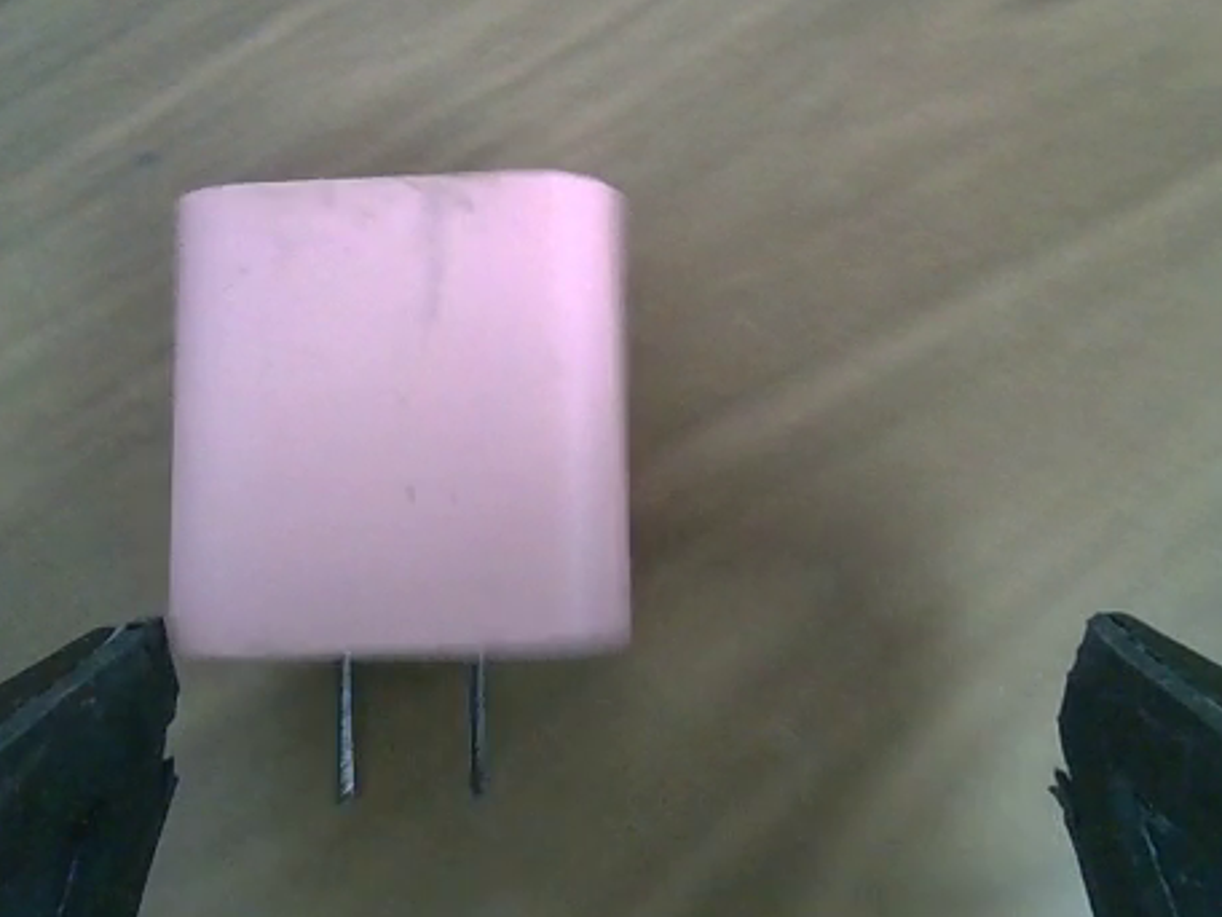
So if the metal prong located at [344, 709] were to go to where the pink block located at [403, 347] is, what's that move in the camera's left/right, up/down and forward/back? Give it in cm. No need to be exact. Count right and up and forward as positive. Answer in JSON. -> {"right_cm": 1, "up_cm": 4, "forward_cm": -2}
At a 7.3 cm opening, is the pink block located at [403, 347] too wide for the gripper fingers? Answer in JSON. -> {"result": false}
